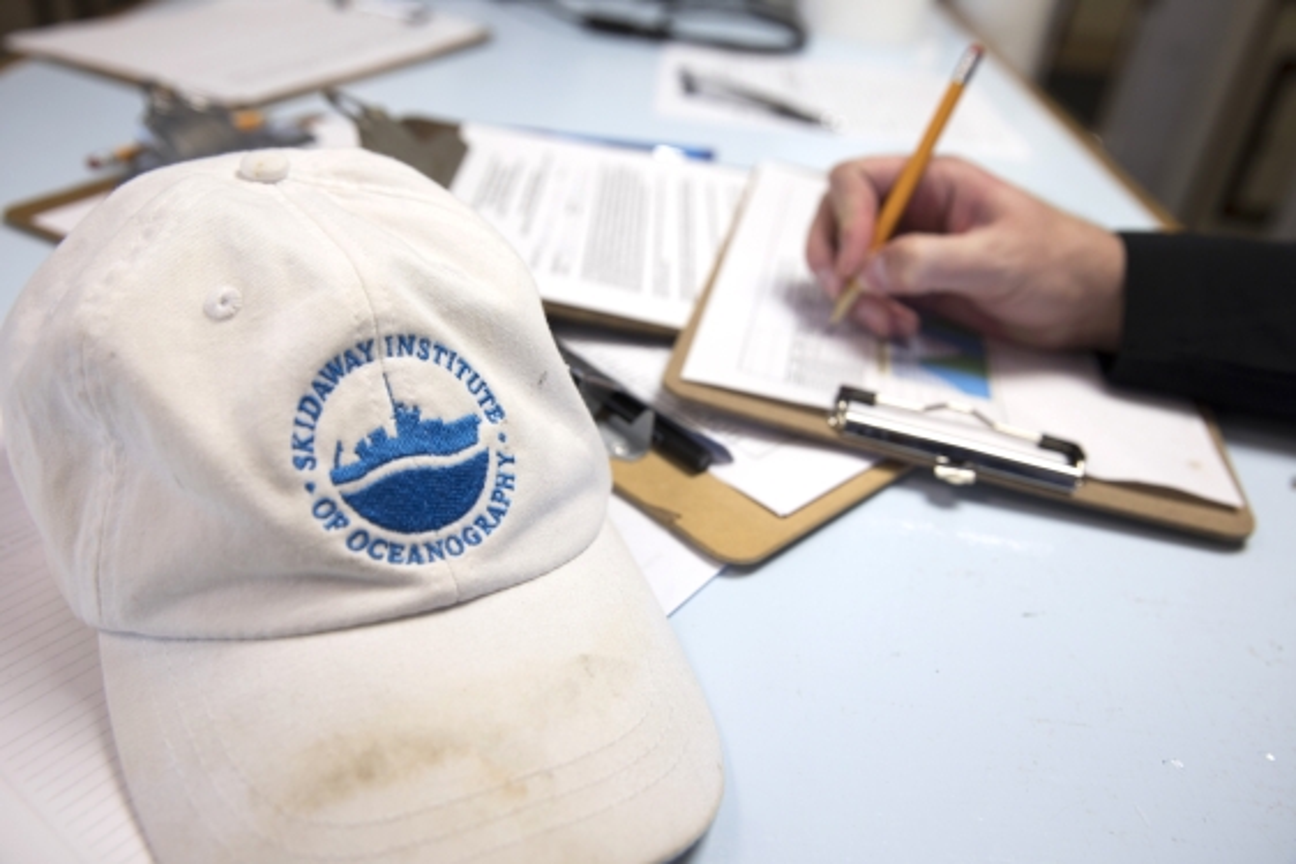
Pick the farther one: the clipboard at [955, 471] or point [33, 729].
the clipboard at [955, 471]

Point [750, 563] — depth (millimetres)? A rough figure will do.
about 362mm

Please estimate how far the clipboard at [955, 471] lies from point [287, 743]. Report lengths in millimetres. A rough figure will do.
about 250mm

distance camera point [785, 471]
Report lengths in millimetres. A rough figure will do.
about 398mm

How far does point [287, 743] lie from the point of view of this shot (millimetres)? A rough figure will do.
about 268mm

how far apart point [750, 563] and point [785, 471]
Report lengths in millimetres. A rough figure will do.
about 49mm

